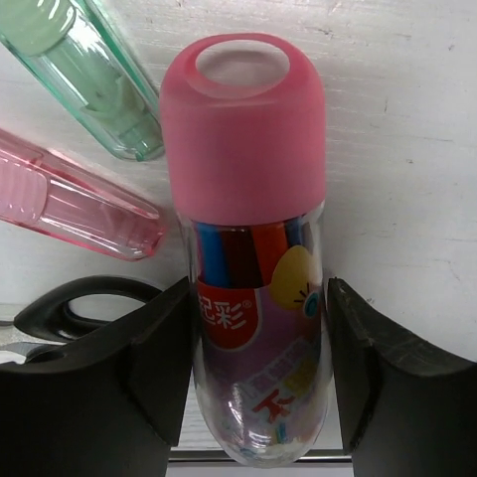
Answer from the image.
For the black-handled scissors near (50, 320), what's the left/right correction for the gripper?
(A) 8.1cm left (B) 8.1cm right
(A)
